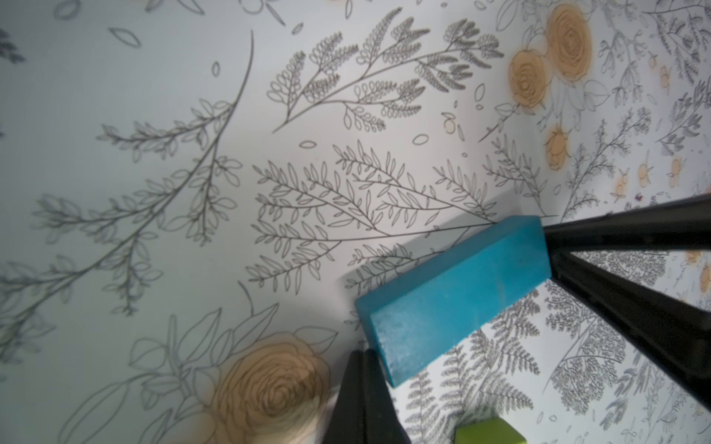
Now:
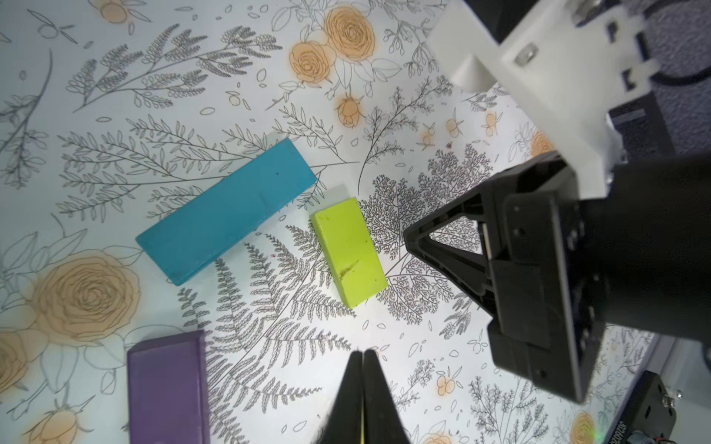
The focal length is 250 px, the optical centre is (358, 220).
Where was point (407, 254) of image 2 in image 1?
[585, 332]
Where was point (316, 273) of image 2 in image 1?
[503, 357]
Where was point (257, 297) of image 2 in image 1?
[447, 389]
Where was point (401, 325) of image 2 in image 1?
[570, 416]
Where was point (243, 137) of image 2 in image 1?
[453, 179]
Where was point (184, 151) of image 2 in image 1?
[391, 196]
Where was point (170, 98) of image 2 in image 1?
[383, 118]
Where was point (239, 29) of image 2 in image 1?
[464, 23]
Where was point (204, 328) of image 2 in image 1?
hidden
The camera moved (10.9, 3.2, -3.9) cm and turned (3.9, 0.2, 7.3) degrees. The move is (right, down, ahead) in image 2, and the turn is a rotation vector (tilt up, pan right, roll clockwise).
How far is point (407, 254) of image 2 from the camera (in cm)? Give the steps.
Match in image 1: (585, 332)
Lens distortion: small
Without the rotation = (585, 332) rotated by (-3.9, -0.2, -7.3) degrees = (604, 322)
Parallax in x = 604 - 407 = 197 px
Pixels from centre = 604 - 358 = 246 px
Depth = (focal length × move right - pixels from centre × move ahead) / parallax = (250 × 10.9 - 246 × (-3.9)) / 197 = (2725 - (-959.4)) / 197 = 3684.4 / 197 = 18.7 cm
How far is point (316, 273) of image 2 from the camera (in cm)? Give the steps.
Match in image 1: (503, 357)
Lens distortion: small, but non-square pixels can throw off triangulation
Estimated depth ≈ 16.2 cm
